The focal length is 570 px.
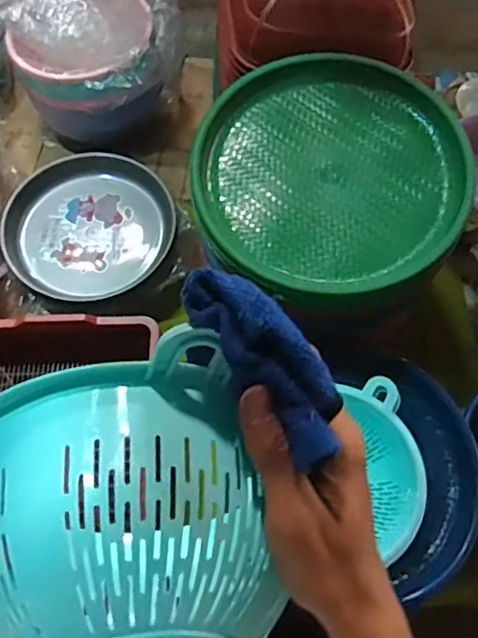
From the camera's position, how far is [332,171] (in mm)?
822

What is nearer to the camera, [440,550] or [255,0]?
[440,550]

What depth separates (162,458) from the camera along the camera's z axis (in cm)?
27.9

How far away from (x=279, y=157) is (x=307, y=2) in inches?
10.39

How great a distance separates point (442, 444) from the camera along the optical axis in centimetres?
84.7

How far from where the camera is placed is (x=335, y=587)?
28.0cm

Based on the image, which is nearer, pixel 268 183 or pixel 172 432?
pixel 172 432

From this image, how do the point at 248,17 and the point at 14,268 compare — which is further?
the point at 14,268

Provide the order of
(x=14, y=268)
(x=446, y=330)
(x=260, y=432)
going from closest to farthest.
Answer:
(x=260, y=432) < (x=14, y=268) < (x=446, y=330)

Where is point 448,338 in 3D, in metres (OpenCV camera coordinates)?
(0.403, 0.037, 1.096)

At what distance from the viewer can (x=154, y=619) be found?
26.6cm

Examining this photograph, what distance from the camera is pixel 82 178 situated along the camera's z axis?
1.06 m

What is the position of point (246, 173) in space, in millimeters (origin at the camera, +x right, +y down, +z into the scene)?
(11, -214, 825)

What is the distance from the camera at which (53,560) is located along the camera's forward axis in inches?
10.48

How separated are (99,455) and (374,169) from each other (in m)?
0.67

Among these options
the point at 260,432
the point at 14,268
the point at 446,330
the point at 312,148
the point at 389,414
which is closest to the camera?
the point at 260,432

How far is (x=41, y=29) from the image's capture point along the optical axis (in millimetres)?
995

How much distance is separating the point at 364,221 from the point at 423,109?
20.9 cm

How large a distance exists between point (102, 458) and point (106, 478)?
0.41 inches

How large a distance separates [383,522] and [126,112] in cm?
95.4

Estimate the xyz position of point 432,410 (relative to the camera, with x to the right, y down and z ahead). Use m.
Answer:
(0.294, 0.138, 0.870)

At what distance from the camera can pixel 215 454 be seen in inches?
11.47

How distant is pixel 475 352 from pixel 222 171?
1.936 feet
